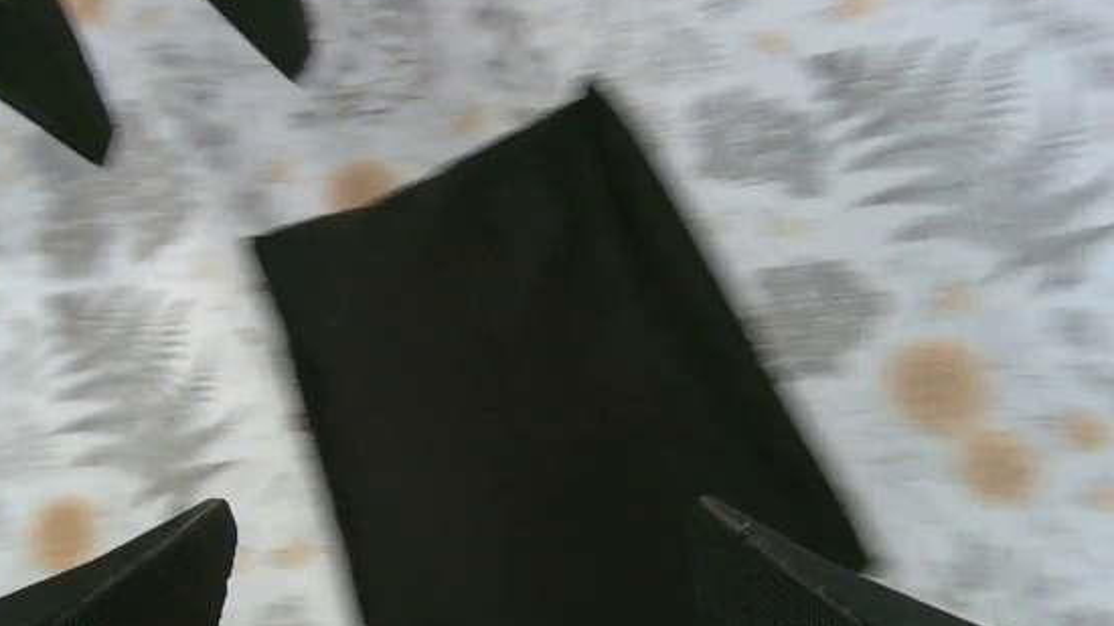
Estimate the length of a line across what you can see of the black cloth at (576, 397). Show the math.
True size ≈ 20.8 cm
Opposite edges: (334, 507), (738, 324)
Apparent size = √((738 − 334)² + (507 − 324)²) = 444 px
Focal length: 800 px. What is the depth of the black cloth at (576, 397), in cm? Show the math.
Distance from the camera = focal length × true size / apparent size = 800 × 20.8 / 444 = 37.5 cm
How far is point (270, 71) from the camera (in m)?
0.458
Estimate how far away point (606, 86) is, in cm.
40.0
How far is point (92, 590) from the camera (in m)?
0.099
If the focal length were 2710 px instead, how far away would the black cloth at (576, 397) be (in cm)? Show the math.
Distance from the camera = focal length × true size / apparent size = 2710 × 20.8 / 444 = 127.0 cm
